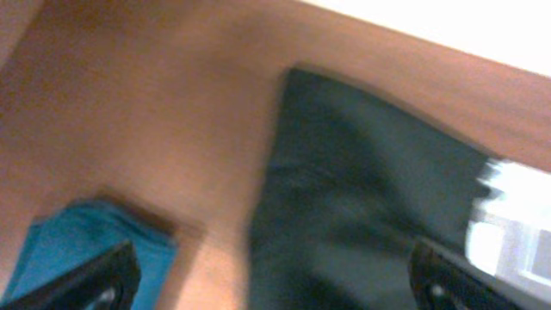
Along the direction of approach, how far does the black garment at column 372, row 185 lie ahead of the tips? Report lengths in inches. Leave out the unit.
10.3
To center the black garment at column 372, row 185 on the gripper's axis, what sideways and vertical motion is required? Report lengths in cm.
13.4 to the right; 13.7 down
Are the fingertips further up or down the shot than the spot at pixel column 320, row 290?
up
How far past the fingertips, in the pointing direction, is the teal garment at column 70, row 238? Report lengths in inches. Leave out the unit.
7.9
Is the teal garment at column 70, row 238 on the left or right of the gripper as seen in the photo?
left
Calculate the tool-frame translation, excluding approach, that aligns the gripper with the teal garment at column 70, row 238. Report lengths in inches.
10.4 to the left; 7.0 down
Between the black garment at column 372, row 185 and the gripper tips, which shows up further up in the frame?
the black garment at column 372, row 185
